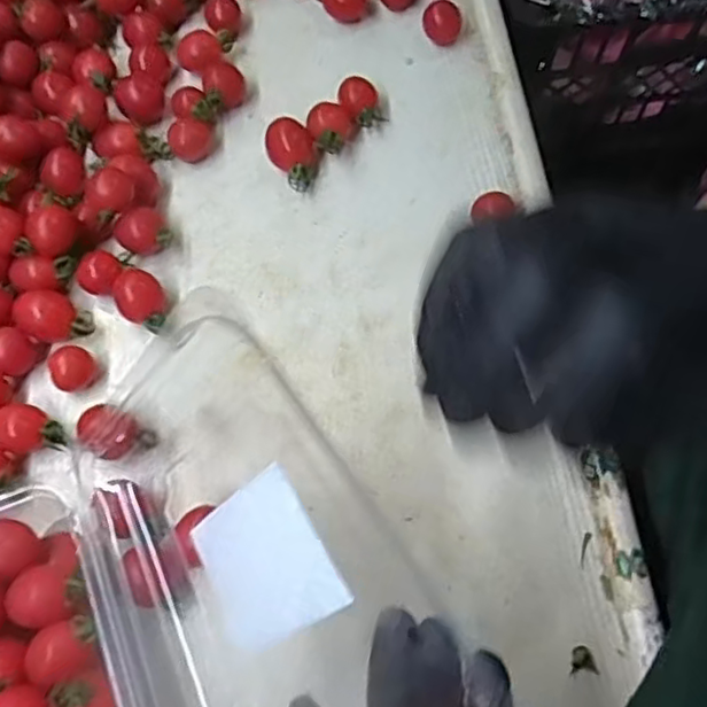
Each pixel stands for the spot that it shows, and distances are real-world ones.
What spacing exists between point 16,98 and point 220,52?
141 millimetres

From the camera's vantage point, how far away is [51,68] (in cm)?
50.7

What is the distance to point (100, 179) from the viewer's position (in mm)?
446

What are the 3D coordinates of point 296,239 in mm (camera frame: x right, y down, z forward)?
(-36, -73, 470)

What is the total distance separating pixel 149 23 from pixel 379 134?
18.3 cm

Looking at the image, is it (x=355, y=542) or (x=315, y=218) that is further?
(x=315, y=218)

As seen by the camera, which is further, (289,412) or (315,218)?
(315,218)

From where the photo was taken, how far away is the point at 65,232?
442 millimetres

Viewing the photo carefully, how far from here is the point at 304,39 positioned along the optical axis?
52.5 cm

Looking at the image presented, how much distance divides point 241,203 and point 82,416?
16.9 centimetres

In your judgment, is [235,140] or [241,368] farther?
[235,140]

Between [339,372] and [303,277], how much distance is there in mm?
68

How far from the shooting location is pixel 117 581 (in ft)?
1.12

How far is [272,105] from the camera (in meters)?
0.51

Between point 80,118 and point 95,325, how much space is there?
0.436ft

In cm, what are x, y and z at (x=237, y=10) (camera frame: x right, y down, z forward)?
(-8.4, -24.7, 52.9)

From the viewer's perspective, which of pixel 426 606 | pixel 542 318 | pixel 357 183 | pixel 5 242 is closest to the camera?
pixel 542 318

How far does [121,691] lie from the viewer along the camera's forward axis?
32.2 cm

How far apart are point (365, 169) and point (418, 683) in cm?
32.8

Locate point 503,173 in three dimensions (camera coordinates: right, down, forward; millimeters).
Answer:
(97, -116, 475)

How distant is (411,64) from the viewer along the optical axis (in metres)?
0.52

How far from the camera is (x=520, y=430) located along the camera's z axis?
18.9 cm

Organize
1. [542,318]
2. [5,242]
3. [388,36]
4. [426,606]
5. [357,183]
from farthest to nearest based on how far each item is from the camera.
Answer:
[388,36], [357,183], [5,242], [426,606], [542,318]
